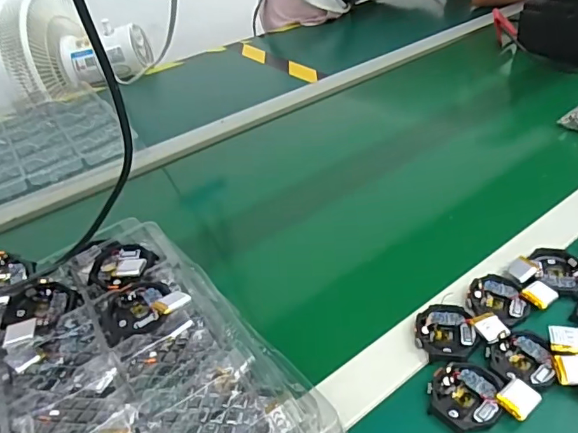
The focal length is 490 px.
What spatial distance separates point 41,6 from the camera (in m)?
0.974

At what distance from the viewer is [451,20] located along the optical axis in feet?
4.392

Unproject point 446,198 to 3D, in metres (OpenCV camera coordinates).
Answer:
(0.332, -0.038, 1.022)

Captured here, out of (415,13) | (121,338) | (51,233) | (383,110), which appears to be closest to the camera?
(121,338)

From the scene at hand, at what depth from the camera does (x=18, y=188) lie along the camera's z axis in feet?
2.107

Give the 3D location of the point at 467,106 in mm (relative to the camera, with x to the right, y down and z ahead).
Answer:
(374, -232, 1017)

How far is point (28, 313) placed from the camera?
1.342ft

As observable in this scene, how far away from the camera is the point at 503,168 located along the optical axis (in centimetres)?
99.0

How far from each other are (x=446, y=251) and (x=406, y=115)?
0.984 feet

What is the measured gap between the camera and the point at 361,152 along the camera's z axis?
1036 millimetres

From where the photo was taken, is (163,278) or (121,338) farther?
(163,278)

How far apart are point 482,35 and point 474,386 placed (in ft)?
2.843

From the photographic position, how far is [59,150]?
27.90 inches

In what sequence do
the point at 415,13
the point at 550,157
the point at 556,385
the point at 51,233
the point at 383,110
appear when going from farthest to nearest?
the point at 415,13 > the point at 383,110 > the point at 550,157 > the point at 51,233 > the point at 556,385

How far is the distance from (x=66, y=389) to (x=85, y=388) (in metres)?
0.014

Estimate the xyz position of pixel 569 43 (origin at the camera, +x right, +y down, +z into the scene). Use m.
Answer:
(0.459, -0.284, 0.783)

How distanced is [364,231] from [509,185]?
1.009 feet

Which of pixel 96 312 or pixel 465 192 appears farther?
pixel 465 192

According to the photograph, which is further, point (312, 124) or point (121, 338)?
point (312, 124)

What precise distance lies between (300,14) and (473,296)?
35.47 inches

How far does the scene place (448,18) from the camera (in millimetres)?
1339

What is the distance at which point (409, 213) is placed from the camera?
1.025 metres

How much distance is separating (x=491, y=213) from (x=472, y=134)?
17.1 centimetres
